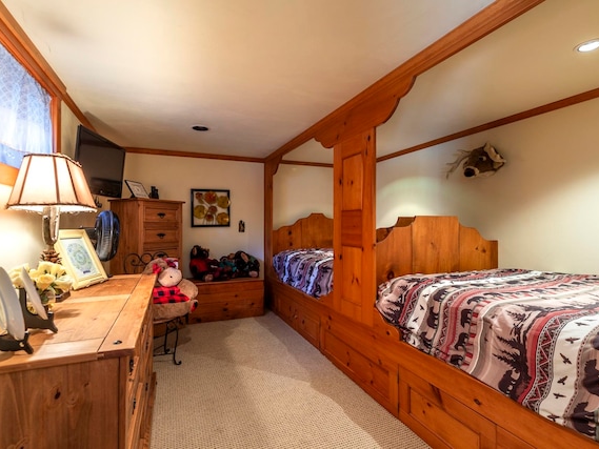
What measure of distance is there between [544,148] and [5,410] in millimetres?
3695

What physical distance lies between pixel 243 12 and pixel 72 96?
1.70m

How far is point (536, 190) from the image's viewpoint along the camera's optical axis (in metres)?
2.81

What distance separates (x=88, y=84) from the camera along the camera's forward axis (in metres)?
2.03

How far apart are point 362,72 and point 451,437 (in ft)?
7.10

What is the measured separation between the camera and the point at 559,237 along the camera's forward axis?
2663mm

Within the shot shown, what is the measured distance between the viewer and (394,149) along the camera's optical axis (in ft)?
13.6

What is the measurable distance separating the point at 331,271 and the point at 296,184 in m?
2.21

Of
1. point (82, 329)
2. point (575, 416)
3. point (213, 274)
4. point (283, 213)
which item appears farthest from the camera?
point (283, 213)

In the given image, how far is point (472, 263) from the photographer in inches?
114

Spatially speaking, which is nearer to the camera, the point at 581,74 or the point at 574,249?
the point at 581,74

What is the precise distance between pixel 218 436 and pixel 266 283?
268cm

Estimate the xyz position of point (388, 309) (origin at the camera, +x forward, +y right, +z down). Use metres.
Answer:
(2.09, 0.61, 0.58)

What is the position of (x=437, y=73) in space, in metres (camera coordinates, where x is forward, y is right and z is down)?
(2.08, 0.92, -1.02)

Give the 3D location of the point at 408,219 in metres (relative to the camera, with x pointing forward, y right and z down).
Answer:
(2.80, 0.99, -0.05)

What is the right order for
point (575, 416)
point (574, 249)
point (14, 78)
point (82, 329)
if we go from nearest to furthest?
1. point (82, 329)
2. point (575, 416)
3. point (14, 78)
4. point (574, 249)

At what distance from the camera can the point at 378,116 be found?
2141 millimetres

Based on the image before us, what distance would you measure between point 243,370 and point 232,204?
7.88 ft

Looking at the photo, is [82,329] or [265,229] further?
[265,229]

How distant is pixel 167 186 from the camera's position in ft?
13.0

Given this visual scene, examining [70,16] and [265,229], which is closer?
[70,16]

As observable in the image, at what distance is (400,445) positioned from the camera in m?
1.72

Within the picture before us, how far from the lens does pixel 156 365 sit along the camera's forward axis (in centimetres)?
258
